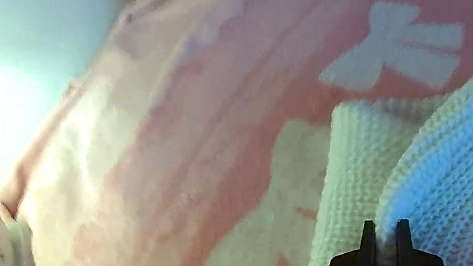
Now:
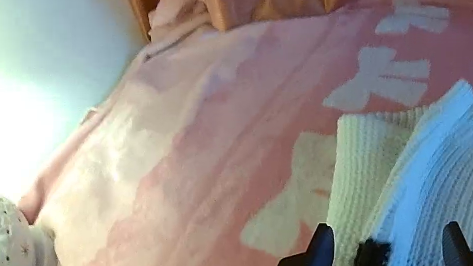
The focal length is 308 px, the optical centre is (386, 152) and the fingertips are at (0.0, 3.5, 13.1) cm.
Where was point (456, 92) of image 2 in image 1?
out of view
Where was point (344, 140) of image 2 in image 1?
[340, 139]
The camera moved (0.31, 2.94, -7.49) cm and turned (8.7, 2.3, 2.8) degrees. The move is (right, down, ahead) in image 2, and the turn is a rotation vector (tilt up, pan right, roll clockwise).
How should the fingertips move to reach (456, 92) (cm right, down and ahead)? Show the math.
Same point in image 1: out of view, so can't triangulate
Depth by eye ≈ 23.6 cm
Right of the camera ≈ 5.5 cm
Down from the camera ≈ -4.8 cm
Offset = (right, down, depth) − fingertips = (5.5, -4.8, 23.6) − (0.0, 3.5, 13.1) = (5.5, -8.3, 10.5) cm
Between the fingers? no
